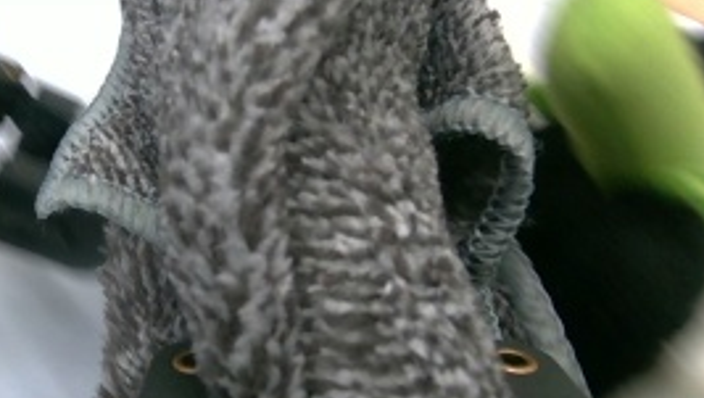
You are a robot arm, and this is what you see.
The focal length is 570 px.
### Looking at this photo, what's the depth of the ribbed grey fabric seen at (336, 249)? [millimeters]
64

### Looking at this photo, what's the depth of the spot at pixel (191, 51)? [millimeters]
65

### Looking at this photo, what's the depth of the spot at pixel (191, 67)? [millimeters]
64

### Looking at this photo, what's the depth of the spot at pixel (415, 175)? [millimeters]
72

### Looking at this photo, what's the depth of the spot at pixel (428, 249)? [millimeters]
68

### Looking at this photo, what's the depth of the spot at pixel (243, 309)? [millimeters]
60

